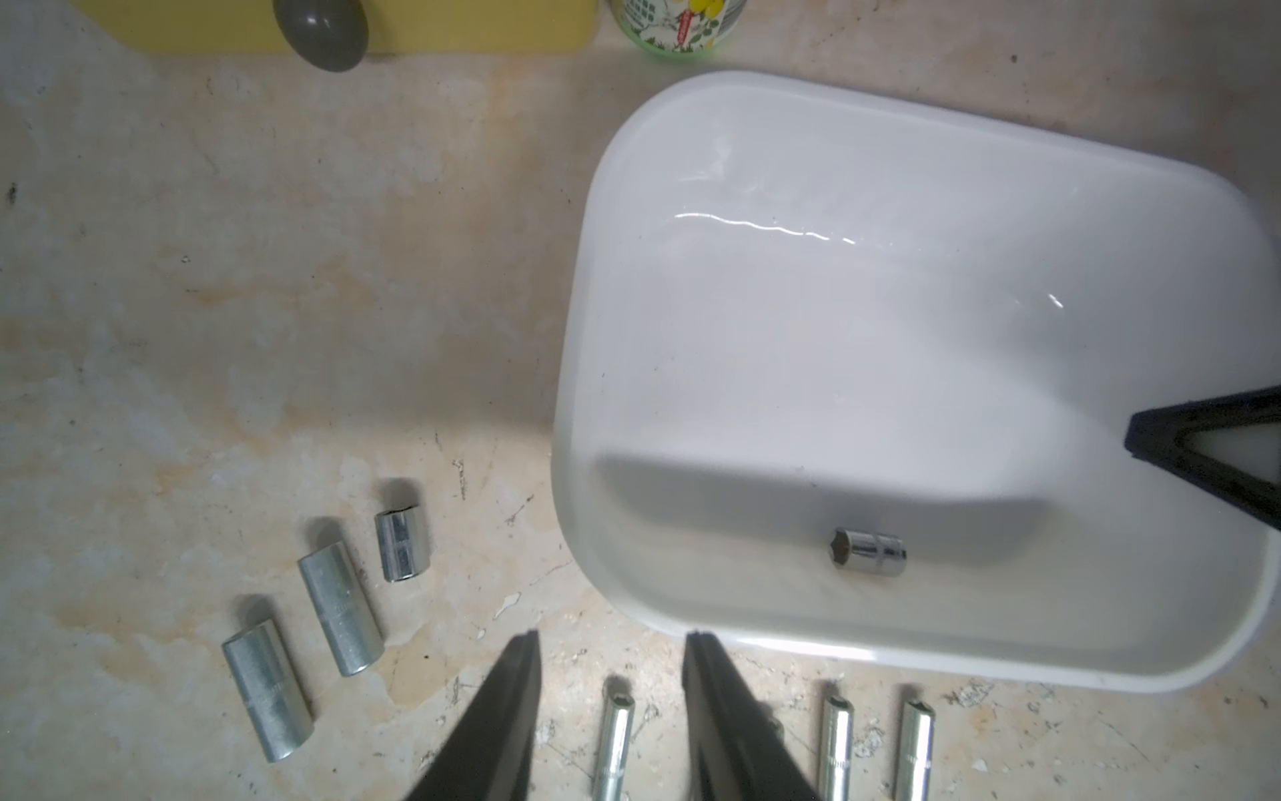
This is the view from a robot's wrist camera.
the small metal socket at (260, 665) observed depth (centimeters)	17
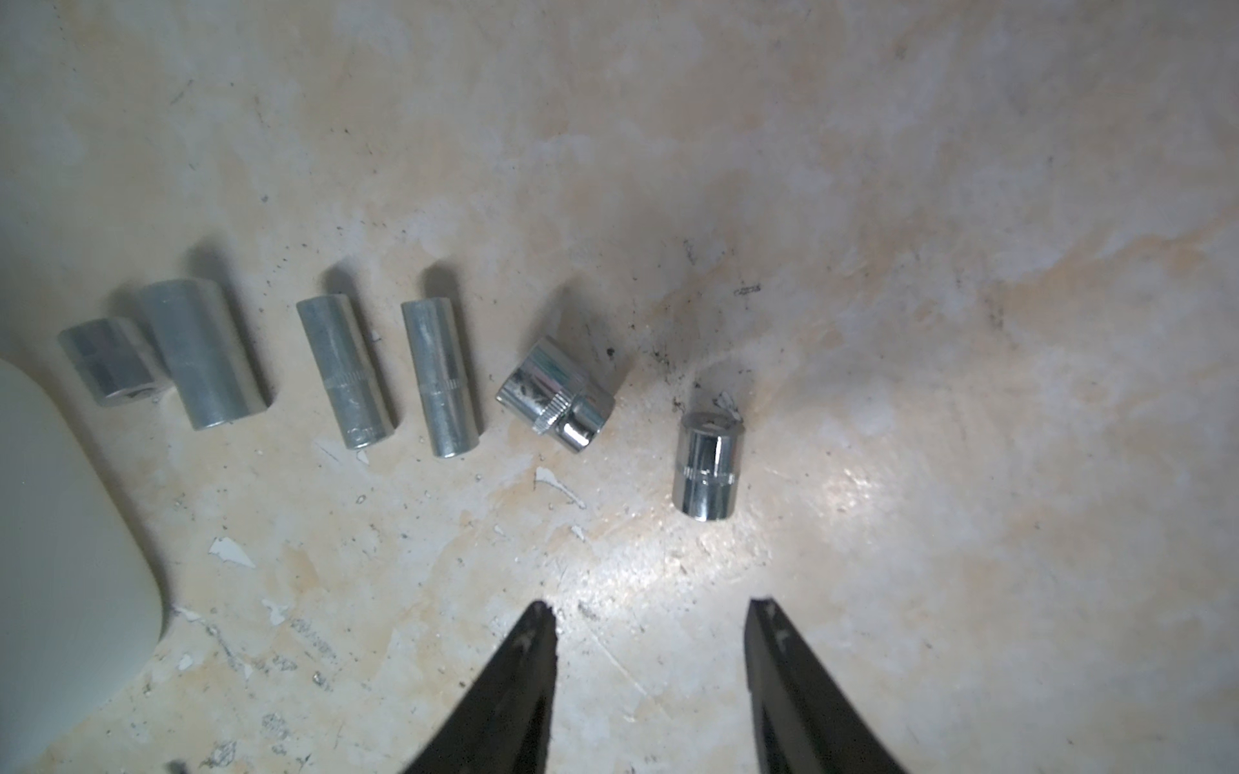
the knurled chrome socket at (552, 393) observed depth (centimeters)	12
